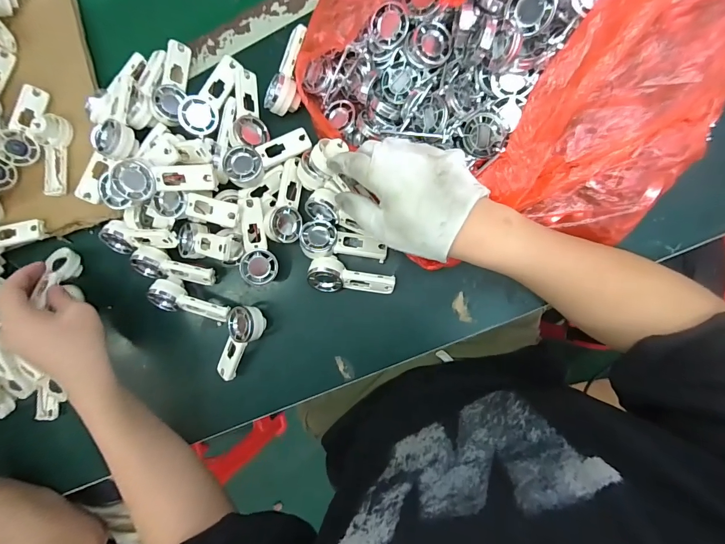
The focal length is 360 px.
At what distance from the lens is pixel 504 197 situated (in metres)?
0.325

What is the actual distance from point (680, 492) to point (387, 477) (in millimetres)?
271

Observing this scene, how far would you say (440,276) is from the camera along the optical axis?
393 mm

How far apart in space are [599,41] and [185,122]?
387mm

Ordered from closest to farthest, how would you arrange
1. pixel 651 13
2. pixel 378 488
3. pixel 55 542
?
pixel 651 13
pixel 378 488
pixel 55 542

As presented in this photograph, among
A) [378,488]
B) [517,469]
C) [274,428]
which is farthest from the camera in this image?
[274,428]

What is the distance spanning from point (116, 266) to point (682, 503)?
0.605 m

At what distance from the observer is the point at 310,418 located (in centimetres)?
60.9

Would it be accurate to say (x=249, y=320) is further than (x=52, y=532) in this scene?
No

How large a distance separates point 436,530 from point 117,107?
523mm

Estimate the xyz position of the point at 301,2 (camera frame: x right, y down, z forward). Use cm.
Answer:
(-6.9, -30.6, 40.8)

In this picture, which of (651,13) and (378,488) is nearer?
(651,13)

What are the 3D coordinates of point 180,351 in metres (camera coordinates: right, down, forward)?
(-0.238, 0.104, 0.469)

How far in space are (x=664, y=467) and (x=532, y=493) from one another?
90 millimetres

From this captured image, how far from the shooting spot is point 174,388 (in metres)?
0.454

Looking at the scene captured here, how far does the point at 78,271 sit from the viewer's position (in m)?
0.448

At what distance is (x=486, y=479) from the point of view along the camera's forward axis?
0.330 meters

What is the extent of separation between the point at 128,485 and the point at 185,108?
40.6cm

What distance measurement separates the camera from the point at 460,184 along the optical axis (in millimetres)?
289

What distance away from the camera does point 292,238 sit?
399 mm

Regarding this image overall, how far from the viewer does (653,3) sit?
0.248 meters

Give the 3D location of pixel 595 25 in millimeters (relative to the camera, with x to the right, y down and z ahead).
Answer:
(172, -182, 266)

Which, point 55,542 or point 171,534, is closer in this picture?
point 171,534
